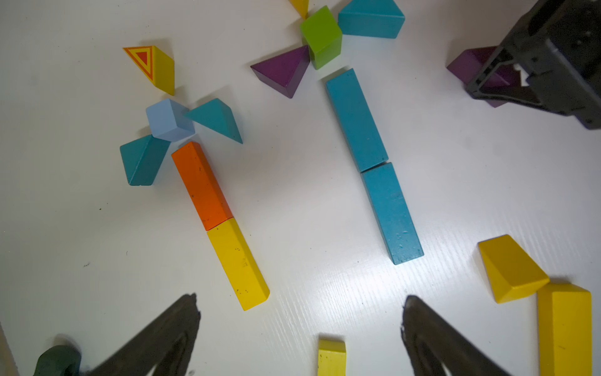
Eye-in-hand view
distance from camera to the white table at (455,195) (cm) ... 21
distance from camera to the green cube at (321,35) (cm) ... 19
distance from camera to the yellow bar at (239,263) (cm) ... 22
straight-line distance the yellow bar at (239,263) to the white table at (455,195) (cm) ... 23
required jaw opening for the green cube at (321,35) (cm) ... 3
